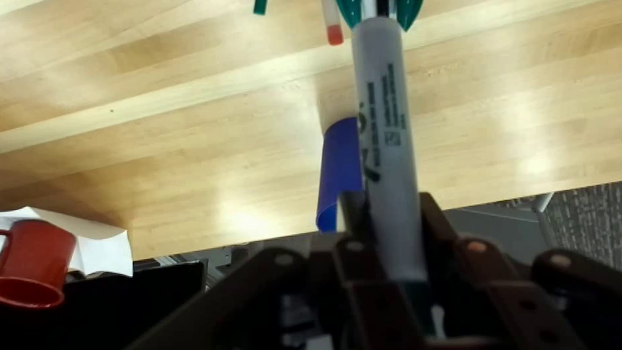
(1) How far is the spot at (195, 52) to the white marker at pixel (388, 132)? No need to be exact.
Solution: 27 cm
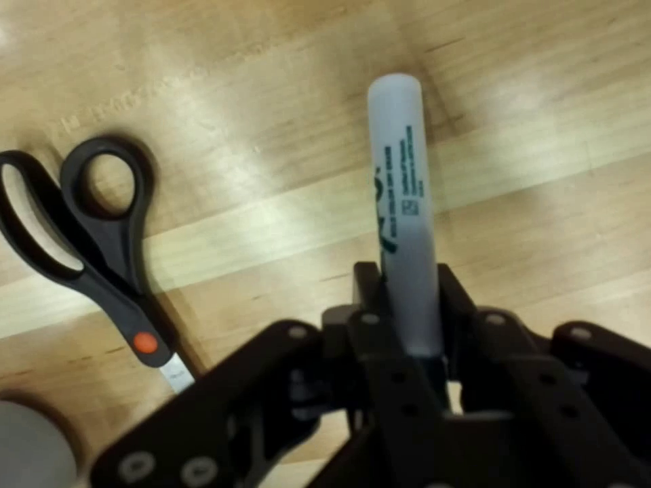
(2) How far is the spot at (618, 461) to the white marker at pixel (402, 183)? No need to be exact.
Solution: 10 cm
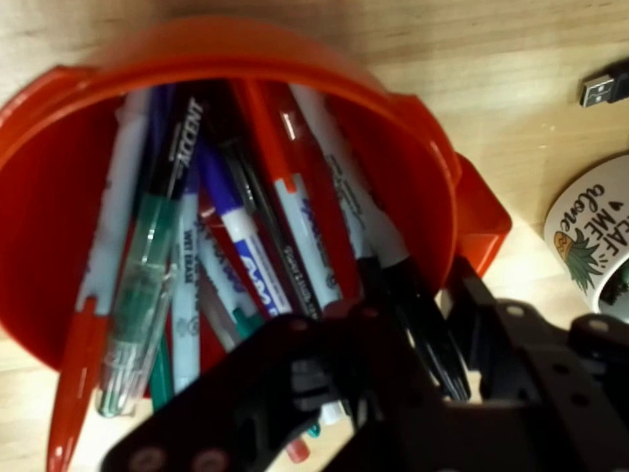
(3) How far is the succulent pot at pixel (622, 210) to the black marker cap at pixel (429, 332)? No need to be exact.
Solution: 15 cm
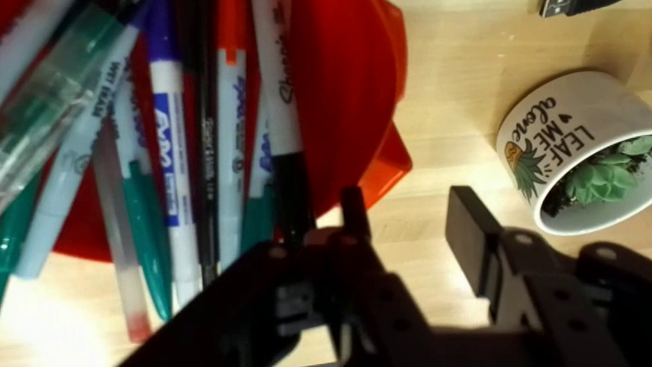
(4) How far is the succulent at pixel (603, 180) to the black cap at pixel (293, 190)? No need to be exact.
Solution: 18 cm
